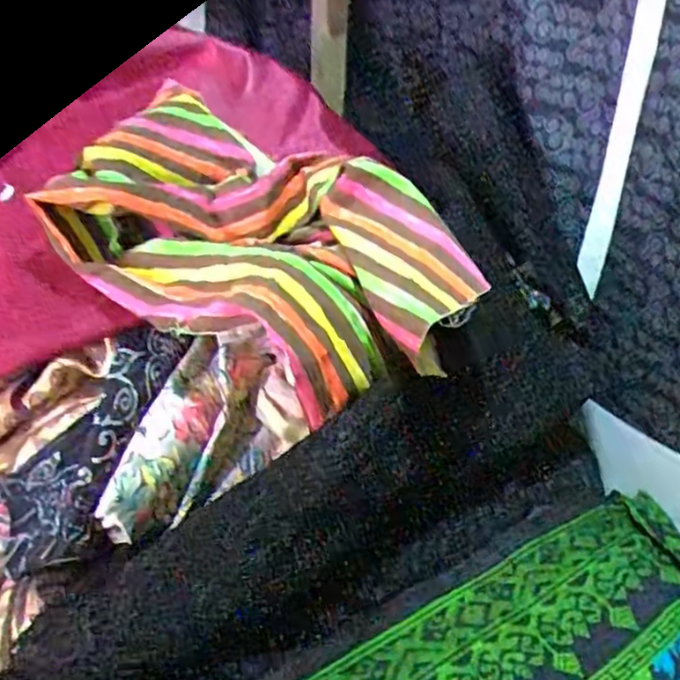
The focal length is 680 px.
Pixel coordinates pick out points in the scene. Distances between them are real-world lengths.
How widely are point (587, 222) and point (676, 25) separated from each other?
0.223 m

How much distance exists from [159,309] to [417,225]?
0.217 meters

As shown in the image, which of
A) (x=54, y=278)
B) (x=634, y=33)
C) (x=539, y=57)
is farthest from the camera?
(x=539, y=57)

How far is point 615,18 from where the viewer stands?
69.6 cm

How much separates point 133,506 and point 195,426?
7.6 centimetres

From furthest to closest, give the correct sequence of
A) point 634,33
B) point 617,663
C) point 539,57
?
point 539,57
point 634,33
point 617,663

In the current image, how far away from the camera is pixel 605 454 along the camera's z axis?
2.705 ft

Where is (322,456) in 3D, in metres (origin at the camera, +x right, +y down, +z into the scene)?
(-0.013, 0.090, 0.529)

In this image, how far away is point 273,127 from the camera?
2.394ft

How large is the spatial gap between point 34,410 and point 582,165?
0.636 meters

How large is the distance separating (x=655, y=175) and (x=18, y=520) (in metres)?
0.679

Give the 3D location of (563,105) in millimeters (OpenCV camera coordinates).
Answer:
(247, -259, 755)

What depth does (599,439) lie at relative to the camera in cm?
82.2

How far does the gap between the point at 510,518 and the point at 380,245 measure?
0.923ft

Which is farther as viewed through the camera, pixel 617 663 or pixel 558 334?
pixel 558 334

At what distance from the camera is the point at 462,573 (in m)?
0.578

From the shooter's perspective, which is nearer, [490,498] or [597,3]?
[490,498]

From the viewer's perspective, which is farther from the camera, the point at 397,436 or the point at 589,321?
the point at 589,321

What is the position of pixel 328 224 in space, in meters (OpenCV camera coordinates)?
(-0.010, -0.098, 0.579)

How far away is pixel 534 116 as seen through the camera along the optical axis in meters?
0.768

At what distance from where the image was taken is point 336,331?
1.714ft

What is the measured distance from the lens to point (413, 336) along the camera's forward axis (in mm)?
487

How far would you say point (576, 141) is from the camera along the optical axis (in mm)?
770
